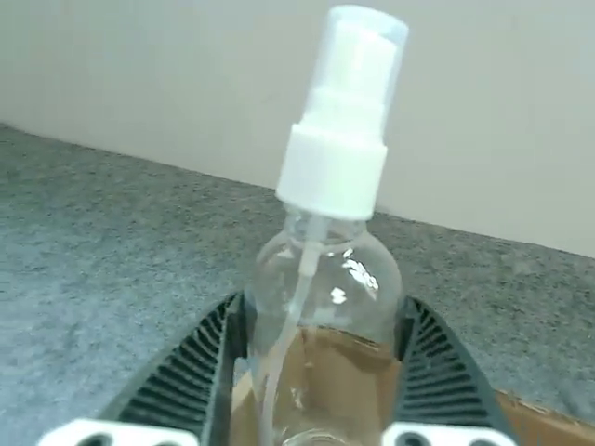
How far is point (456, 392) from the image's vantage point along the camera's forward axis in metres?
0.086

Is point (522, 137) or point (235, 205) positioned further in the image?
point (235, 205)

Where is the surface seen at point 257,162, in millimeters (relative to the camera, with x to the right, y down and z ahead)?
(-40, -50, 338)

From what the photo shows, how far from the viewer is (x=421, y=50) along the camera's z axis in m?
0.244

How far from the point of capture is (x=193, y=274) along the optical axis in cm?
24.6

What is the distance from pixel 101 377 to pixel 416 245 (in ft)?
0.618

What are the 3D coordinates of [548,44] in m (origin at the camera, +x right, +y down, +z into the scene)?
(0.124, -0.092, 0.215)

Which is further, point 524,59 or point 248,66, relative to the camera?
point 248,66

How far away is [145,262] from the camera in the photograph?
25.7cm

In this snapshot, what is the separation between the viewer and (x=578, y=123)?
0.226 metres

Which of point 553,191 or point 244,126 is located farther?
point 244,126

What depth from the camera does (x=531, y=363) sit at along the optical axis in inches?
7.46

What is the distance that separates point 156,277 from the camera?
24.4 cm

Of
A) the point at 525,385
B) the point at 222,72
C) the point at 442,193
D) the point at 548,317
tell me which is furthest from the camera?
the point at 222,72

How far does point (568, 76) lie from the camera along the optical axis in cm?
21.8

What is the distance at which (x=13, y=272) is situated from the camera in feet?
0.820

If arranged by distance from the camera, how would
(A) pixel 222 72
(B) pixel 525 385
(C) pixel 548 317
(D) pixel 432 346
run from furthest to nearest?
(A) pixel 222 72 > (C) pixel 548 317 > (B) pixel 525 385 > (D) pixel 432 346

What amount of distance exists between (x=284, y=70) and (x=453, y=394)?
0.253 meters

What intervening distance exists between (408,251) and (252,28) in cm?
18.3

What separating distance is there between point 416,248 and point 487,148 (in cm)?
7.4

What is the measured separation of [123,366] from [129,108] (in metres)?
0.261

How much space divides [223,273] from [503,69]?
19.4cm

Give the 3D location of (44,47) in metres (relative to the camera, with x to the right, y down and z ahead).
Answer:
(-0.245, -0.163, 0.389)
